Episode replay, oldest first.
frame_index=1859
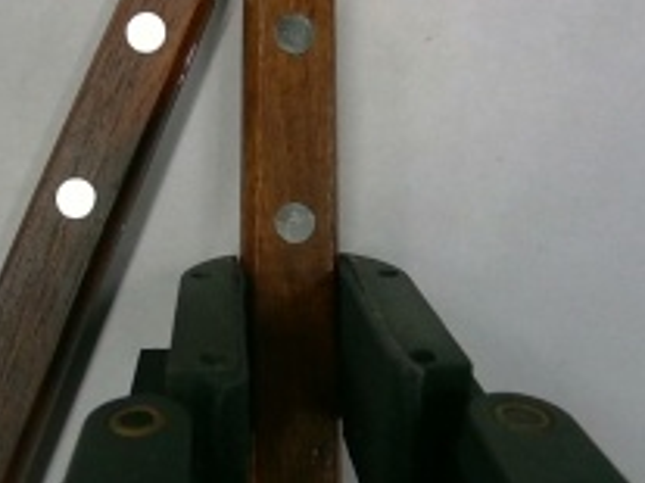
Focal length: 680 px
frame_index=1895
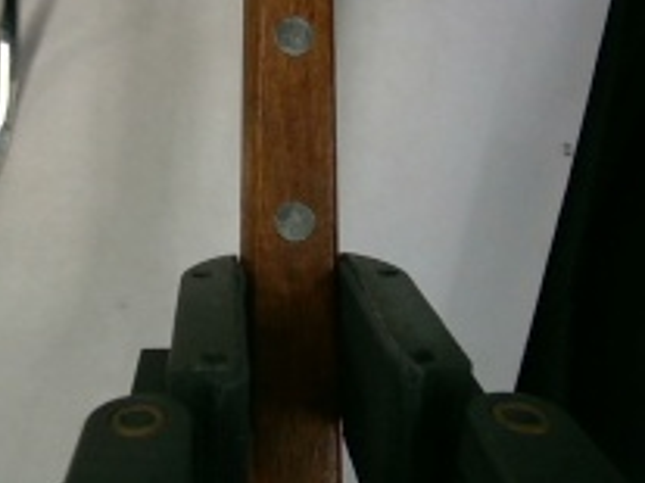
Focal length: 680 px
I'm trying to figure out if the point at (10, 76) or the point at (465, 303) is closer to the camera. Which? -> point at (10, 76)
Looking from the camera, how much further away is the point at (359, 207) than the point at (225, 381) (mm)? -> 85
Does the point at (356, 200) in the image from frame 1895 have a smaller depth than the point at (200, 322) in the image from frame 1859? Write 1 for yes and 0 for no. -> 0
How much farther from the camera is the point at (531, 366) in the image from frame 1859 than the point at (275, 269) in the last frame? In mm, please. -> 24
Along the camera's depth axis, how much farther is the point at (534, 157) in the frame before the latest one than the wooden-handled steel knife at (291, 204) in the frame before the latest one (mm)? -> 24
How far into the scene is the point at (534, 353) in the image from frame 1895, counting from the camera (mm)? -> 174
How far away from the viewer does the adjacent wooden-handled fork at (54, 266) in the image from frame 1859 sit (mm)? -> 98
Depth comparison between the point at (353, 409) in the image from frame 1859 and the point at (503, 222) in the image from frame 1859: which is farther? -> point at (503, 222) in the image from frame 1859
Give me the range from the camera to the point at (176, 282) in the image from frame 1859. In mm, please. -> 107
